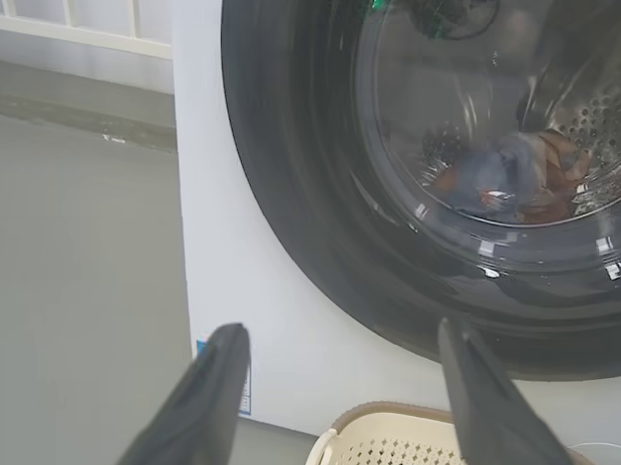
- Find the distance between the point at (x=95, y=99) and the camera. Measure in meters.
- 1.416 m
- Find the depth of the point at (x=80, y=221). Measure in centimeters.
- 104.3 cm
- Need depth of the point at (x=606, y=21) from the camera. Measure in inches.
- 13.9 in
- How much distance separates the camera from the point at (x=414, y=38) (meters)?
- 0.395 m
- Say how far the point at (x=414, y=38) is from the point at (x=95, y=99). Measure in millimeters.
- 1231 mm
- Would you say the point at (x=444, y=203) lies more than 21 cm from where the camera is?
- yes
